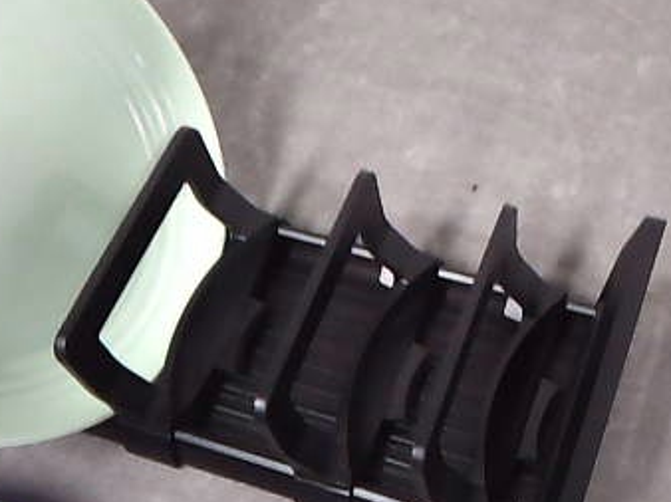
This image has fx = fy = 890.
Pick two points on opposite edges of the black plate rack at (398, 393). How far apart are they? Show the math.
Actual span ≈ 18.3 cm
Edges: (101, 258), (610, 406)
Span in pixels = √((610 - 101)² + (406 - 258)²) = 530 px
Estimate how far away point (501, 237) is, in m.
0.320
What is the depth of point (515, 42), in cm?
45.7
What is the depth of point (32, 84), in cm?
35.4
